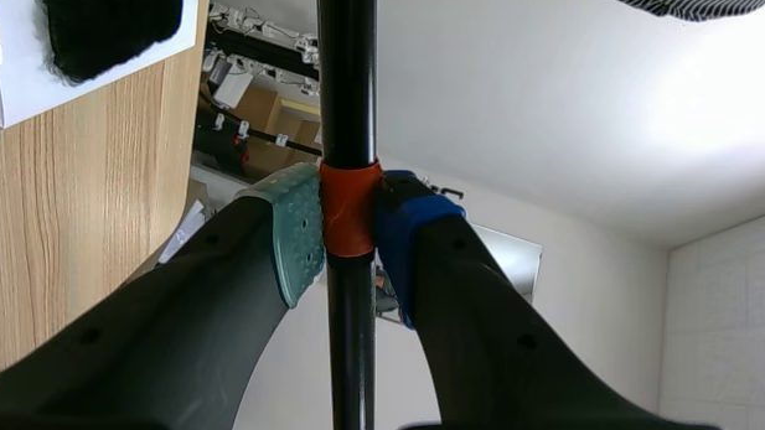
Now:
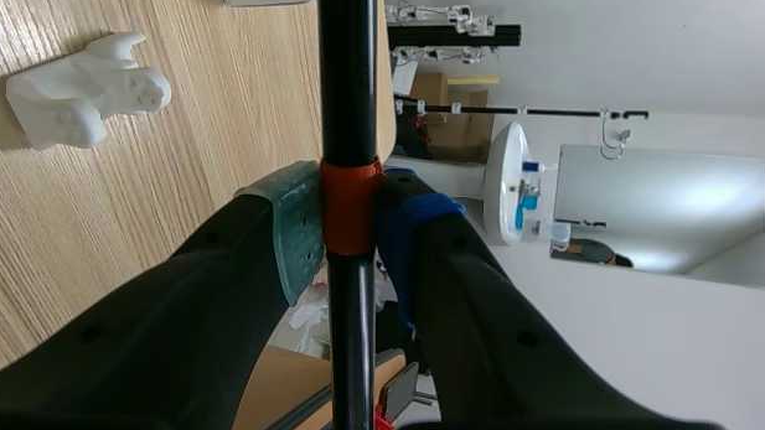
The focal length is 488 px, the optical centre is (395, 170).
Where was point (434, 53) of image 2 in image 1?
[273, 73]
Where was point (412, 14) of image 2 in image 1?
[258, 27]
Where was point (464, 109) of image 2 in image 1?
[289, 143]
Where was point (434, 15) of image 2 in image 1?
[281, 36]
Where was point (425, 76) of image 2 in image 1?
[259, 91]
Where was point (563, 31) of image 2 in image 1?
[406, 90]
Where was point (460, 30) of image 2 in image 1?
[306, 60]
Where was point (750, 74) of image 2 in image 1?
[549, 174]
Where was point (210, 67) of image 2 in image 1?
out of view
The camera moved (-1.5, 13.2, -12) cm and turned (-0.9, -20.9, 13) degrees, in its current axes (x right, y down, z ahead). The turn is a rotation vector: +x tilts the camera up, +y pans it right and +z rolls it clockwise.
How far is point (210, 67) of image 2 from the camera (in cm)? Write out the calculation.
Match in image 1: out of view, so can't triangulate
Depth ≈ 37.3 cm
